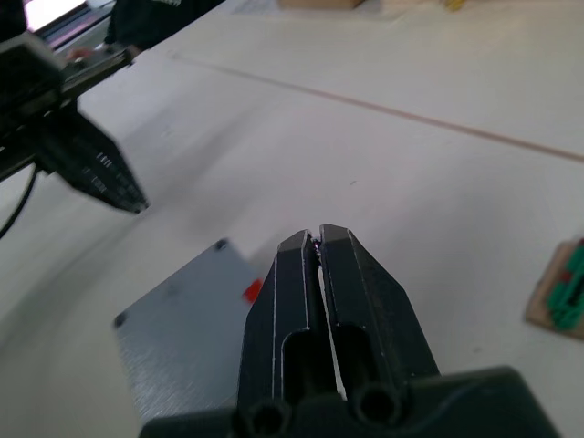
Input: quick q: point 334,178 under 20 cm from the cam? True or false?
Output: False
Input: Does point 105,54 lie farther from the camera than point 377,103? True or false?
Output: False
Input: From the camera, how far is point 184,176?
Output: 29.6 cm
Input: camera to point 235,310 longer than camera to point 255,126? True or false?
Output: False
